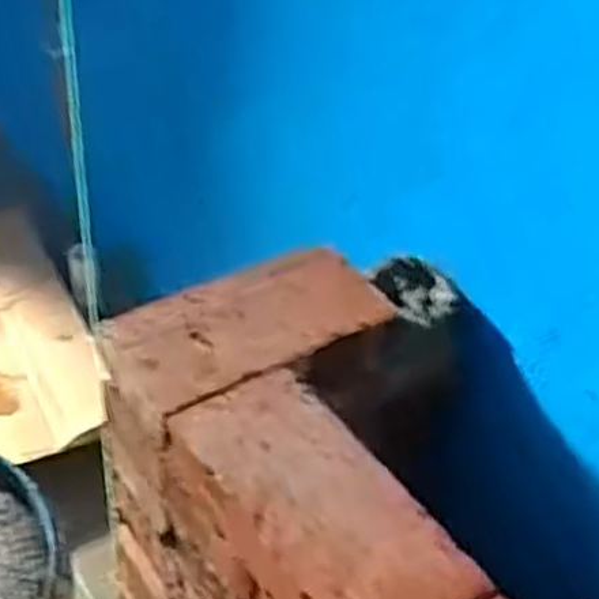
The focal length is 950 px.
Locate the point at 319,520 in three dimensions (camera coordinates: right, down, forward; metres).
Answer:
(0.013, 0.143, 0.610)

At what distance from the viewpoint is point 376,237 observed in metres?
1.012

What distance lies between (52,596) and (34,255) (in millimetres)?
779

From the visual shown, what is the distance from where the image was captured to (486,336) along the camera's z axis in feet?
2.626

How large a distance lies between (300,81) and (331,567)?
460 mm

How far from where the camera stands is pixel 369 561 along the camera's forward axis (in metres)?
0.589

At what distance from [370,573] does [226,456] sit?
0.420 feet

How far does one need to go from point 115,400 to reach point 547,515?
1.370 feet

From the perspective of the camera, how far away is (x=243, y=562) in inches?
25.83

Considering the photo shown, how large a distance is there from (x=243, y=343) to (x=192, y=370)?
0.151 feet

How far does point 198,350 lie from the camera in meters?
0.715

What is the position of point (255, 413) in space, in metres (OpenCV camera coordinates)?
(-0.031, 0.081, 0.669)

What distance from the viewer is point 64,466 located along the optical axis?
1.185m

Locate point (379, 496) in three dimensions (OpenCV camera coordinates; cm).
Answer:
(5.3, 13.3, 64.1)

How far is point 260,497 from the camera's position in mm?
609

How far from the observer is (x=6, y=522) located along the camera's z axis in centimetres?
82.4

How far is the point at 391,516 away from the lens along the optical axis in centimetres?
62.3

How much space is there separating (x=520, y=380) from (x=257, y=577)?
1.032 ft
